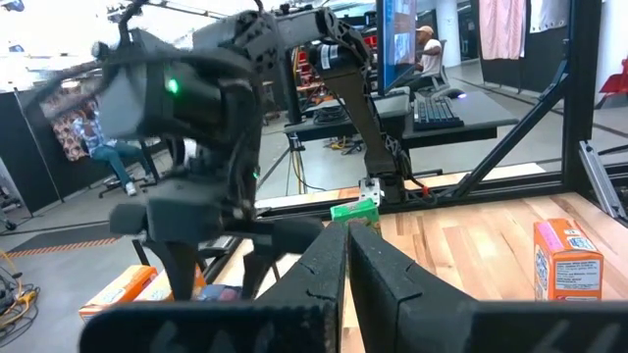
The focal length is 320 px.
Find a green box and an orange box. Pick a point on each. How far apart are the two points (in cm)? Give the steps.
Green box: pixel (358, 211), depth ≈ 51.3 cm
Orange box: pixel (567, 256), depth ≈ 31.7 cm
Offset in the image plane ≈ 18.8 cm
Depth offset = 51.3 − 31.7 = 19.6 cm
Distance = √(offset in the image plane² + depth offset²) = √(18.8² + 19.6²) = 27.2 cm
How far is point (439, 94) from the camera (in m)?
1.493
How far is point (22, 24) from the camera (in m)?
4.468
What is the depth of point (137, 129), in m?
0.203
